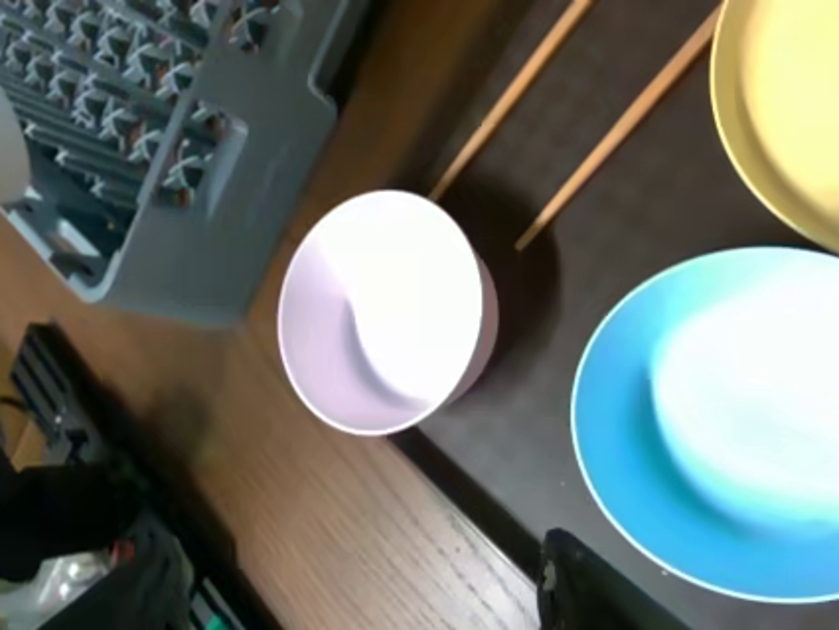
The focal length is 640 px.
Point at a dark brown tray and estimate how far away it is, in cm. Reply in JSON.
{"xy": [664, 208], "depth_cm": 28.0}
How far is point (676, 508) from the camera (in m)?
0.257
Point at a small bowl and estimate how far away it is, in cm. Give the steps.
Location: (387, 318)
Opposite edges: (320, 220), (440, 406)
Span in pixels = √((440 − 320)² + (406 − 220)²) = 221 px
True span ≈ 11.5 cm
Distance from the camera = focal length × true span ÷ span in pixels = 640 × 11.5 ÷ 221 = 33.3 cm
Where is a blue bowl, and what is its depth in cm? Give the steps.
Location: (747, 563)
Opposite edges: (779, 247), (779, 601)
Span in pixels = 601 − 247 = 354 px
True span ≈ 11.8 cm
Distance from the camera = focal length × true span ÷ span in pixels = 640 × 11.8 ÷ 354 = 21.3 cm
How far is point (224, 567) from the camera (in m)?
0.428
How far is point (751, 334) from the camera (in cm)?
25.3
